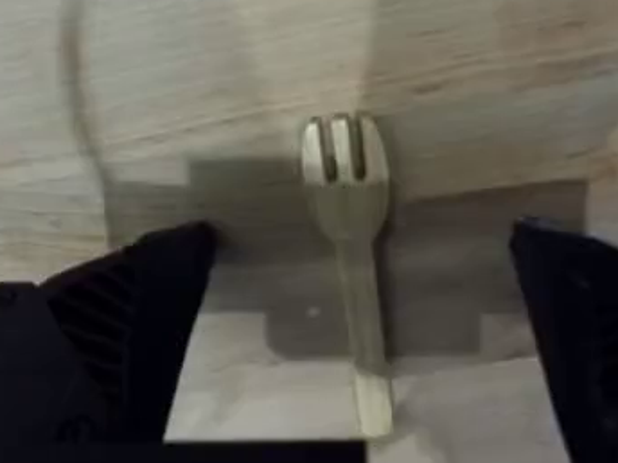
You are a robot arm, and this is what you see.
(1) distance from the wooden fork near 349,219 to the spot at pixel 18,13 in centimeters? Roughly is fine. Reply in plain English.
Solution: Somewhere around 11 cm.
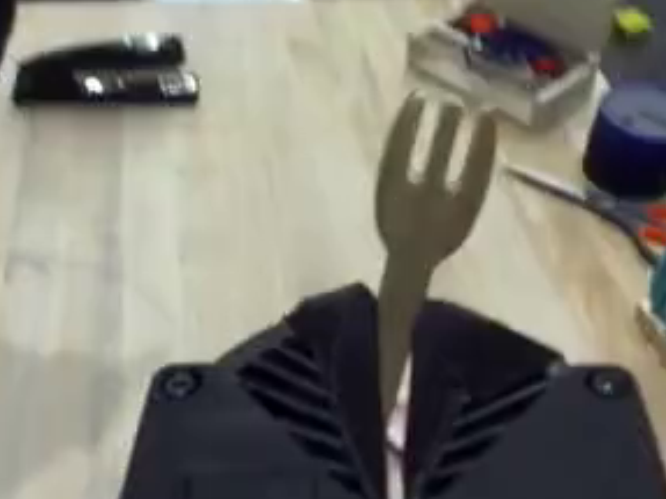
(2) distance from the wooden fork near 423,221 to the spot at pixel 655,411 in centimeters? Roughly is fine. Reply in plain English.
Solution: Somewhere around 49 cm.
